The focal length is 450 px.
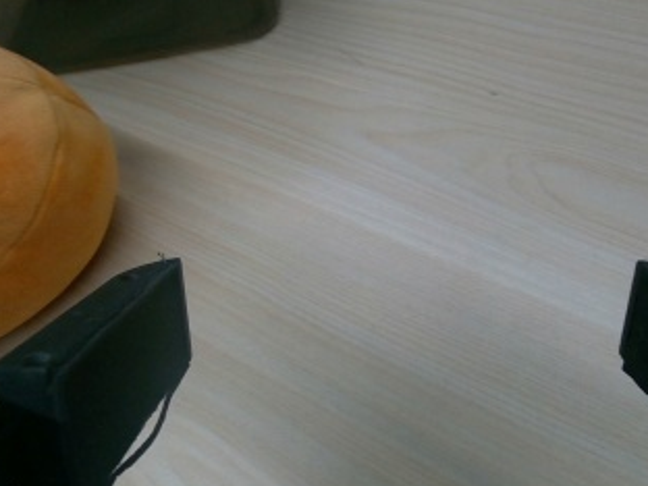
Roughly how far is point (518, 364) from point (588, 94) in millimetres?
161

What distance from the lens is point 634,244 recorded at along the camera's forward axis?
0.627 ft

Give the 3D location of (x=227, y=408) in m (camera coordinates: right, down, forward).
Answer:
(-0.039, 0.067, 0.188)

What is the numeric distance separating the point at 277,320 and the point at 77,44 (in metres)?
0.233

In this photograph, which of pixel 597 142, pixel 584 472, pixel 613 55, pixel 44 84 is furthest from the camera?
pixel 613 55

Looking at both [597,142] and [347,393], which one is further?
[597,142]

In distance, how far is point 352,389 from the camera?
182 millimetres

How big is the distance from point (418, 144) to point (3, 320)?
203 mm

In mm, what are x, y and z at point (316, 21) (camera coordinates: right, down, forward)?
(-4, -149, 303)

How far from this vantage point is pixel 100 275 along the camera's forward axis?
231 millimetres

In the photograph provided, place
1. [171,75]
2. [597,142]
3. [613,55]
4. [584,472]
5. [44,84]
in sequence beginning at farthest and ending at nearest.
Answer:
1. [171,75]
2. [613,55]
3. [597,142]
4. [44,84]
5. [584,472]

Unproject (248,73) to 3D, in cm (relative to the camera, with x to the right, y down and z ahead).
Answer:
(-4.7, -10.6, 28.7)

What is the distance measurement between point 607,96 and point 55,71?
34.6cm

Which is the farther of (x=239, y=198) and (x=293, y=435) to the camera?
(x=239, y=198)

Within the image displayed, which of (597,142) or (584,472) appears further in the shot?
(597,142)

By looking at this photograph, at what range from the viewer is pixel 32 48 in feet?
0.993

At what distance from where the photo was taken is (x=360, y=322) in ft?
0.641

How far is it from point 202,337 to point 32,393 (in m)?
0.151

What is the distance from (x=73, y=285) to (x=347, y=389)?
5.68 inches

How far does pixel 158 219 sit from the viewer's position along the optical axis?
0.241 metres

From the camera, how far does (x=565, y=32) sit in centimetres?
26.4

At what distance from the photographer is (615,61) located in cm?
24.6

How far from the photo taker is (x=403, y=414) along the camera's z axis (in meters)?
0.174
